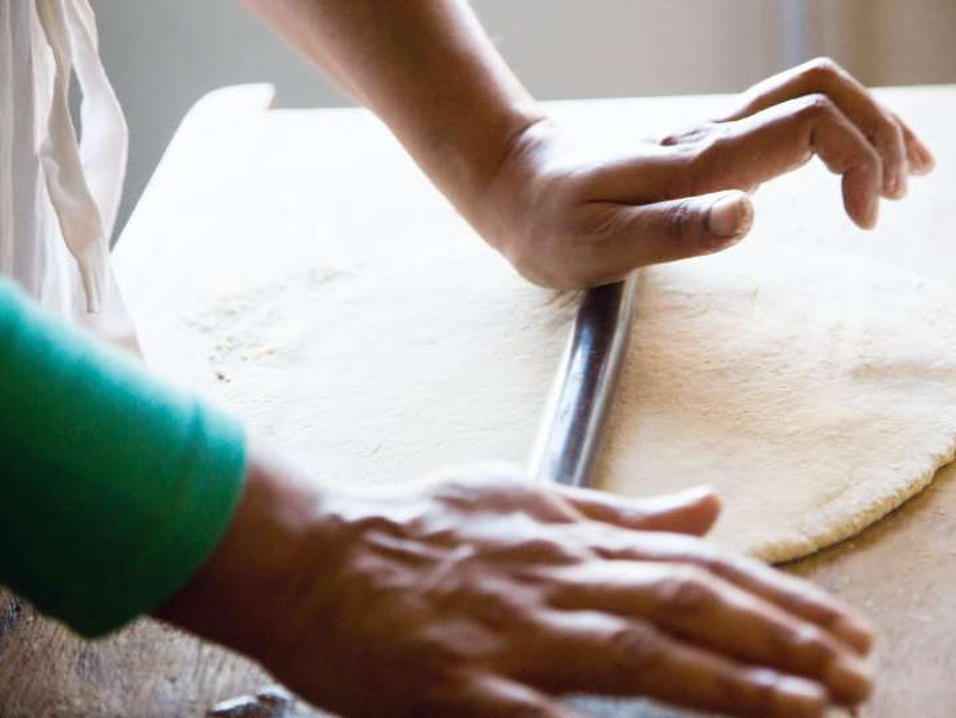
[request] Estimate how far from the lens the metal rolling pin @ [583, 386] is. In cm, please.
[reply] I'd estimate 83.7 cm.
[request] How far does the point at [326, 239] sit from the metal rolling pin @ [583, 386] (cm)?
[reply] It's about 28.2 cm.
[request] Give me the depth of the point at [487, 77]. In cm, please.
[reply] It's 99.4 cm away.
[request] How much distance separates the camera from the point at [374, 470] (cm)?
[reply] Close to 83.6 cm.
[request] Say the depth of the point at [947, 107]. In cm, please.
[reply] About 118.2 cm.
